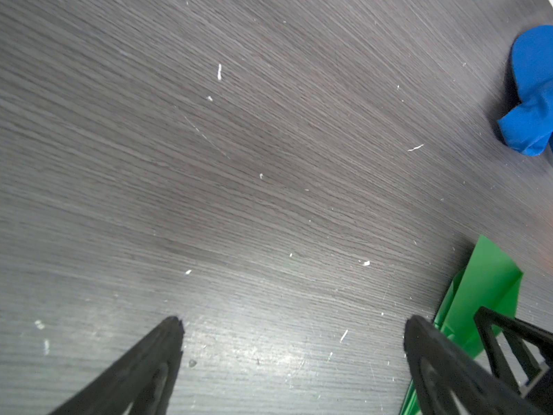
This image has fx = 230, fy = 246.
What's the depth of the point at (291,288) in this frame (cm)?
17.2 cm
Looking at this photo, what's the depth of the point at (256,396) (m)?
0.165 m
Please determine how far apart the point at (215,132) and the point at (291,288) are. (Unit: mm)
115 mm
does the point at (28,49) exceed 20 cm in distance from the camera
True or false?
false
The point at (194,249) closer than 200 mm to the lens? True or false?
true
